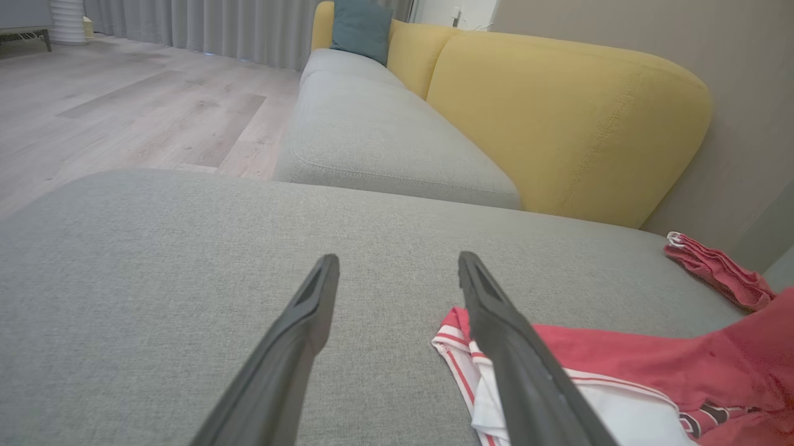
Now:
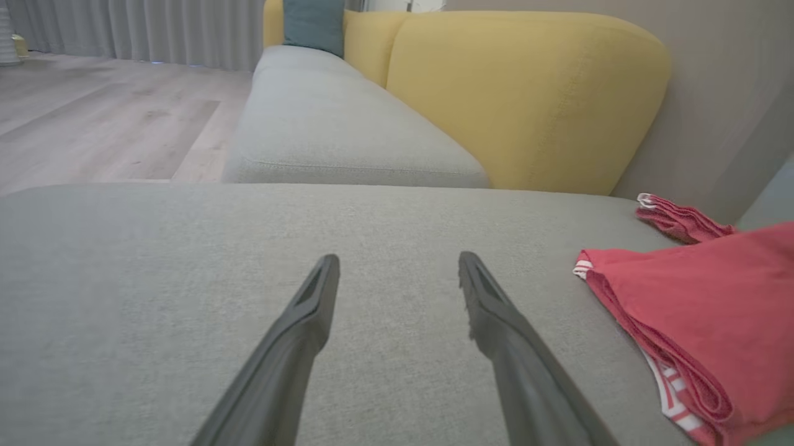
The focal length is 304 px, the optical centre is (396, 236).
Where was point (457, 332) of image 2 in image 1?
hidden
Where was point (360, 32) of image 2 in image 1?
[405, 43]
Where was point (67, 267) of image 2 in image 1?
[169, 244]
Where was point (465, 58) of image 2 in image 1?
[509, 81]
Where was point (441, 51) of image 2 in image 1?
[486, 71]
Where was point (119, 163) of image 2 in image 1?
[172, 148]
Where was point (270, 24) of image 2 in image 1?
[320, 27]
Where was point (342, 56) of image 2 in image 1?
[385, 64]
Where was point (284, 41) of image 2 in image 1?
[331, 45]
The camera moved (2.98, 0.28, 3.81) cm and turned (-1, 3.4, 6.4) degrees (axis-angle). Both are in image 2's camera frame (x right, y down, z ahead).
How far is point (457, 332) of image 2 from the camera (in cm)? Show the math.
Same point in image 1: hidden, so can't triangulate
Depth ≈ 21.9 cm
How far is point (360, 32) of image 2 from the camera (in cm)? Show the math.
Same point in image 1: (405, 43)
Lens distortion: small
Corrected for the turn = (405, 43) rotated by (1, -3.4, -6.4) degrees = (365, 36)
Disparity in x = 365 − 360 = 5 px, too small to triangulate
Depth ≈ 193.7 cm
